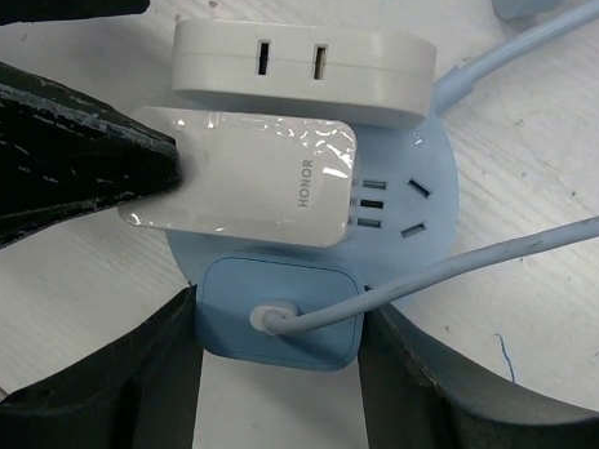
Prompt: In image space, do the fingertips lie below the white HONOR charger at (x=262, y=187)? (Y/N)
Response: Y.

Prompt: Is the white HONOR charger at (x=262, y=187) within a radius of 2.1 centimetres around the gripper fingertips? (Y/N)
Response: N

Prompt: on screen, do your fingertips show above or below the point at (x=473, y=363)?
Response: The fingertips appear above the point at (x=473, y=363) in the photo.

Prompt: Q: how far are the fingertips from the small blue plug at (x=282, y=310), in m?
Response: The distance separating the small blue plug at (x=282, y=310) from the fingertips is 0.028 metres.

